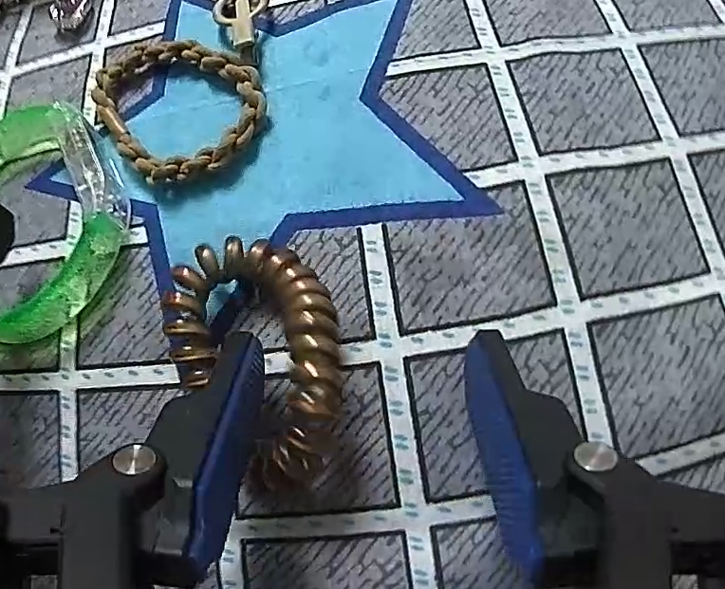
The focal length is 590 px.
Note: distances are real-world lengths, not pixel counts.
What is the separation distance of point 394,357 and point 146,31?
0.14 m

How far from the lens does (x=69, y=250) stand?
0.15 m

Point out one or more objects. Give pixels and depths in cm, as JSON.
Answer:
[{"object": "blue star", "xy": [320, 116], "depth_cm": 15.6}, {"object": "grey cloth", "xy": [708, 144], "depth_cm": 13.8}]

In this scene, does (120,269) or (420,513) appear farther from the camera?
(120,269)

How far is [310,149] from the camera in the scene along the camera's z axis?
6.06 inches

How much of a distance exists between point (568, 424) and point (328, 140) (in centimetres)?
9.9

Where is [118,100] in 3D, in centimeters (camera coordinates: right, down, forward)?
(-8.0, -6.1, 16.9)

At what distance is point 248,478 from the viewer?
0.13 meters

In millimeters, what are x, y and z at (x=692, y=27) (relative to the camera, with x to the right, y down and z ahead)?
(107, -81, 150)

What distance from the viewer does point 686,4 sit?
0.15 m

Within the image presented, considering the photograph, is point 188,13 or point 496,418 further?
point 188,13

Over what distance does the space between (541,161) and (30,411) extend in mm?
153

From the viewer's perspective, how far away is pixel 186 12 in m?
0.18

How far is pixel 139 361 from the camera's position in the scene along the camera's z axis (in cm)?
14.2

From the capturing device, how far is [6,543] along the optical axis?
6.8cm

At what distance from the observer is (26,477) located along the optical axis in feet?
0.44

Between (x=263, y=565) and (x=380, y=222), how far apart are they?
0.288ft
